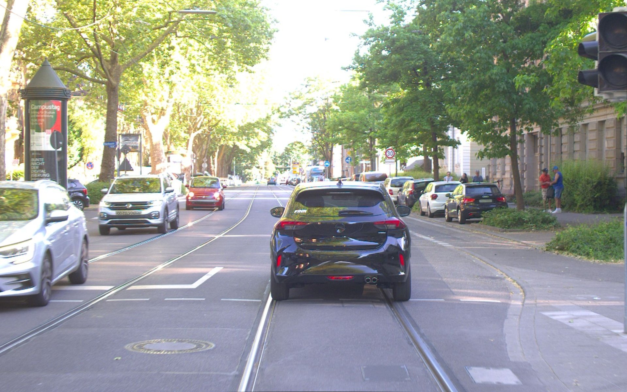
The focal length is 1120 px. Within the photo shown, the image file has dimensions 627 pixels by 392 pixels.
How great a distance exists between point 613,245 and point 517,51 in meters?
11.8

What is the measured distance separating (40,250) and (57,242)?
375mm

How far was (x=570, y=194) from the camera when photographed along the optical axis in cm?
4274

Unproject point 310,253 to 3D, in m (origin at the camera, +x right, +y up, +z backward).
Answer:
(-0.01, -0.69, -12.74)

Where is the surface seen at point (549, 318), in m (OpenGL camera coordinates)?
(2.59, -1.37, -12.14)

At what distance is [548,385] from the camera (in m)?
8.35

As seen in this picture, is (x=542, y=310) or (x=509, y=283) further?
(x=509, y=283)

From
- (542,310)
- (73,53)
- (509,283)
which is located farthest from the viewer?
(73,53)

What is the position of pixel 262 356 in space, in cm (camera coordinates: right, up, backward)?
(-42, -139, -955)

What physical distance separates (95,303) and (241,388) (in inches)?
216

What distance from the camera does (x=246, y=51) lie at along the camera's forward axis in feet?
201

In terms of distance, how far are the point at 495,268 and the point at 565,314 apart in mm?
6122

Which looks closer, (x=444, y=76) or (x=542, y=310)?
(x=542, y=310)

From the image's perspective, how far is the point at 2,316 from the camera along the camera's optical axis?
11860 mm

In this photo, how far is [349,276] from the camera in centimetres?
1256

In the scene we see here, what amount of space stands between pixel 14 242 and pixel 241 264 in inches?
252

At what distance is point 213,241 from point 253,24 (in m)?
30.9

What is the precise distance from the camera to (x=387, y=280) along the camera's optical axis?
12.9 m

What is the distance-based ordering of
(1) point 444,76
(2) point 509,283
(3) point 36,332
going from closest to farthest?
(3) point 36,332, (2) point 509,283, (1) point 444,76

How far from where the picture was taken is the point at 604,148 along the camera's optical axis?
45311 mm

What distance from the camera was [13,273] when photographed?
1249cm

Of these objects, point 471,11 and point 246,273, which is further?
point 471,11

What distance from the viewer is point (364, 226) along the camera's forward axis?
12650 mm
